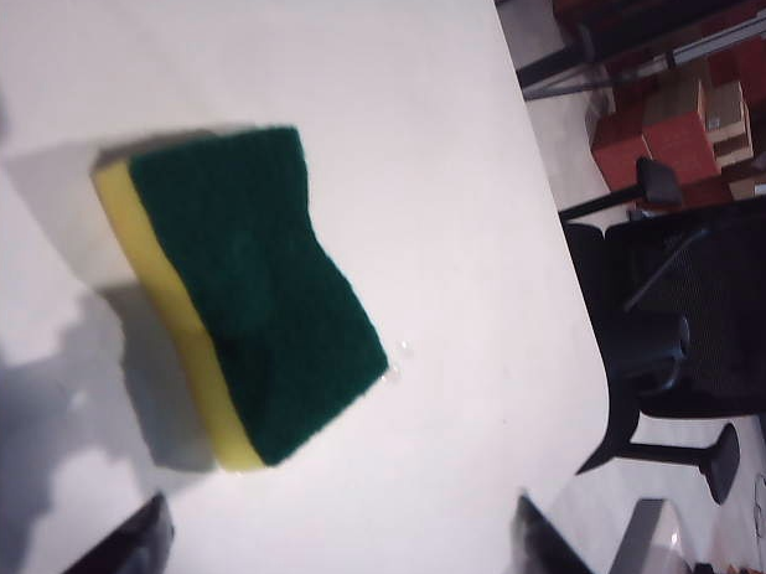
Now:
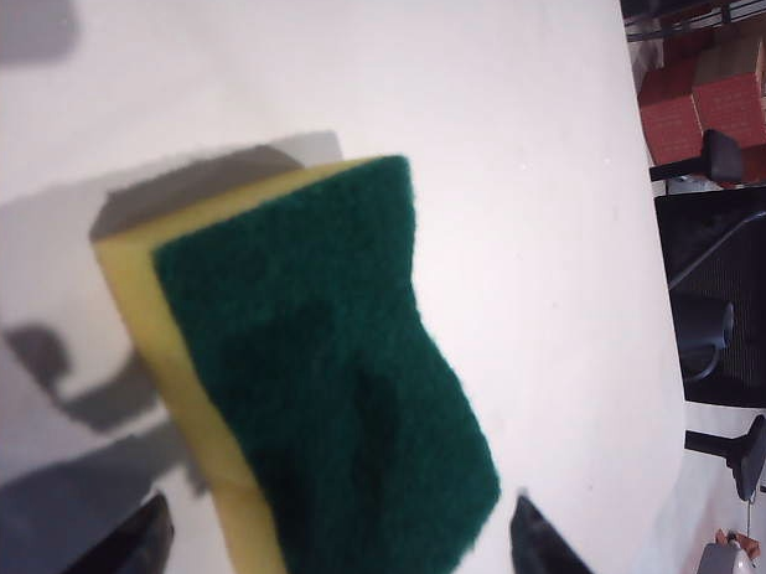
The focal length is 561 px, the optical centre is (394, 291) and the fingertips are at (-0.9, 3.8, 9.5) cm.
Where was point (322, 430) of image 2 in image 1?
[243, 288]
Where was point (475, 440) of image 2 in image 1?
[364, 324]
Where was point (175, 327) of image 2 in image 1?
[142, 208]
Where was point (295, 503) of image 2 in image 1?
[227, 329]
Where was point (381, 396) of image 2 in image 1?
[285, 279]
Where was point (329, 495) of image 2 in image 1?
[250, 328]
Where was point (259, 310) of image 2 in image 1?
[194, 206]
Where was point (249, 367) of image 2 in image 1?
[190, 240]
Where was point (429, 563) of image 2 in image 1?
[327, 393]
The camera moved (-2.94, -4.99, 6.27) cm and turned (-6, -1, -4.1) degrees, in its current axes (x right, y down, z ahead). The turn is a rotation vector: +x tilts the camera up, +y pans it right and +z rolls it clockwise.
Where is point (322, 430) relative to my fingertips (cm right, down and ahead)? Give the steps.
Same point in image 1: (243, 288)
Lens distortion: small
Corrected for the turn = (243, 288) rotated by (6, 1, 4.1) degrees = (255, 219)
Disparity in y = 219 − 430 = -211 px
Pixels from centre = 219 − 291 = -72 px
Depth = (focal length × move down − pixels from centre × move ahead) ÷ disparity = (561 × (-4.99) − (-72) × 6.27) ÷ (-211) = (-2799.39 − (-451.44)) ÷ (-211) = -2347.95 ÷ (-211) = 11.1 cm
Right of the camera = (x − centre x) × depth ÷ focal length = (322 − 394) × 11.1 ÷ 561 = -1.4 cm
Down from the camera = (y − centre y) × depth ÷ focal length = (430 − 291) × 11.1 ÷ 561 = 2.8 cm
From the fingertips = (right, down, depth) − fingertips = (-1.4, 2.8, 11.1) − (-0.9, 3.8, 9.5) = (-0.5, -1.0, 1.6) cm
If I closed now, would that point be between the fingertips? no
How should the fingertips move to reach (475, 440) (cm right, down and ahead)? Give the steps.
Same point in image 1: (364, 324)
Lens distortion: small
Corrected for the turn = (364, 324) rotated by (6, 1, 4.1) degrees = (374, 263)
Disparity in y = 263 − 440 = -177 px
Pixels from centre = 263 − 291 = -28 px
Depth = (focal length × move down − pixels from centre × move ahead) ÷ disparity = (561 × (-4.99) − (-28) × 6.27) ÷ (-177) = (-2799.39 − (-175.56)) ÷ (-177) = -2623.83 ÷ (-177) = 14.8 cm
Right of the camera = (x − centre x) × depth ÷ focal length = (475 − 394) × 14.8 ÷ 561 = 2.1 cm
Down from the camera = (y − centre y) × depth ÷ focal length = (440 − 291) × 14.8 ÷ 561 = 3.9 cm
From the fingertips = (right, down, depth) − fingertips = (2.1, 3.9, 14.8) − (-0.9, 3.8, 9.5) = (3.0, 0.1, 5.3) cm
If I closed now, would that point be between the fingertips? no
